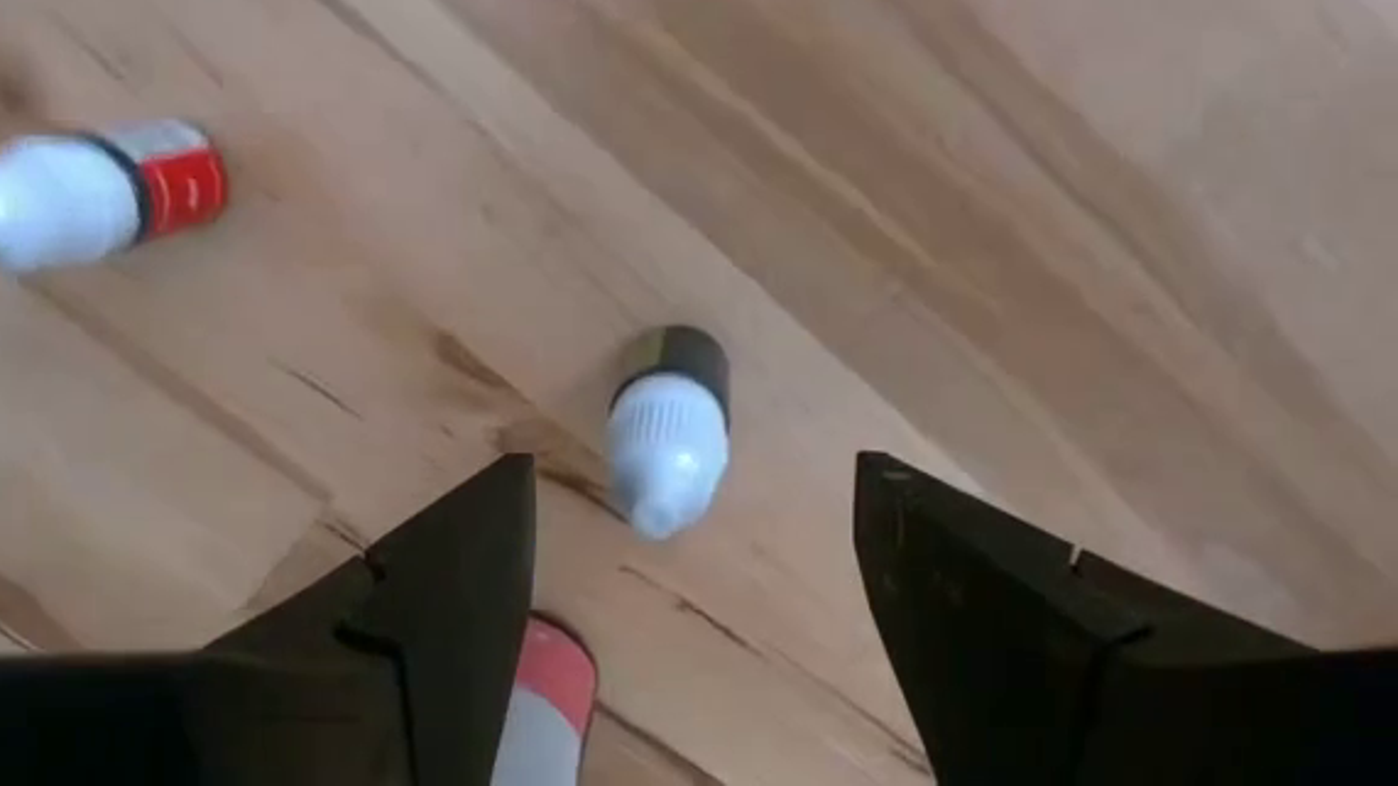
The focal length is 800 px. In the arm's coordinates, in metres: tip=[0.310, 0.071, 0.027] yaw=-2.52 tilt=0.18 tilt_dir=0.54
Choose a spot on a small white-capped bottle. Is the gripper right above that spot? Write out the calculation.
Small white-capped bottle: at (40, 206)
Spot straight below the gripper: (702, 482)
Error right in the image: about -0.088 m
Error up in the image: about 0.036 m
Image right, in the arm's axes = (cos(yaw), sin(yaw)) = (cos(-2.52), sin(-2.52)) = (-0.813, -0.582)
Image up, in the arm's axes = (-sin(yaw), cos(yaw)) = (0.582, -0.813)
Move = error right * image right + error up * image up = -0.088 * (-0.813, -0.582) + 0.036 * (0.582, -0.813) = (0.092, 0.022) m
Goal = tip + move = (0.310, 0.071) + (0.092, 0.022) = (0.402, 0.093) m
Length of the move = sqrt(0.092^2 + 0.022^2) = 0.095 m
Lined up (within 0.02 m)? 0.095 >= 0.02, so no
